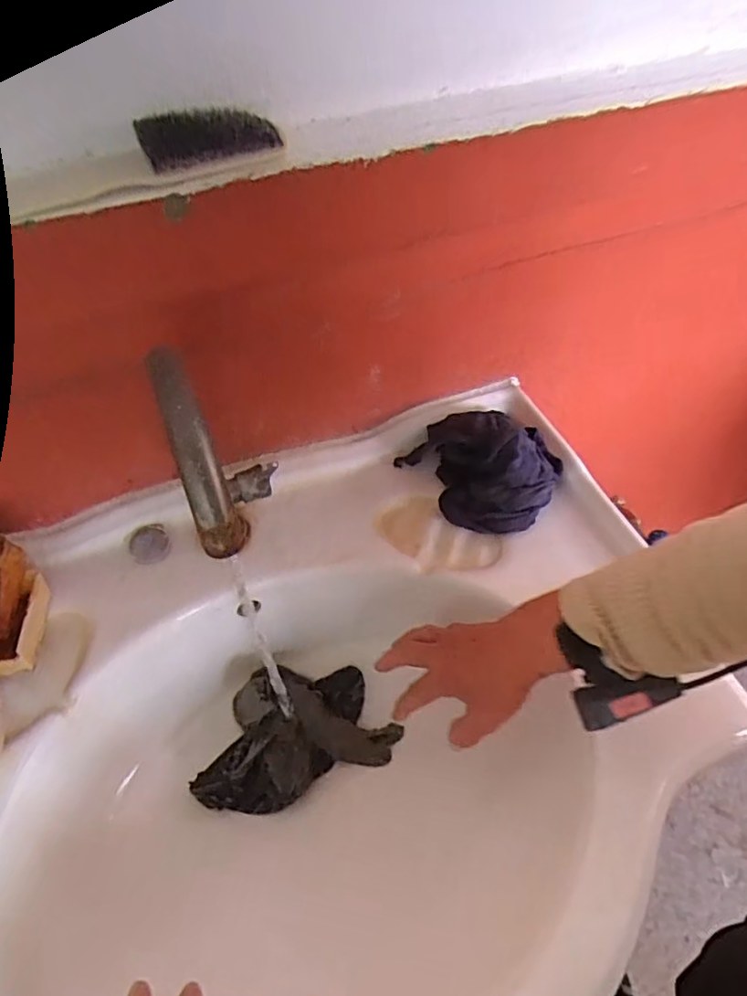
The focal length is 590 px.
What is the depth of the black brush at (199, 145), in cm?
35.1
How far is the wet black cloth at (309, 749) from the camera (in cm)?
56.0
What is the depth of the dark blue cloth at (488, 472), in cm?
58.4
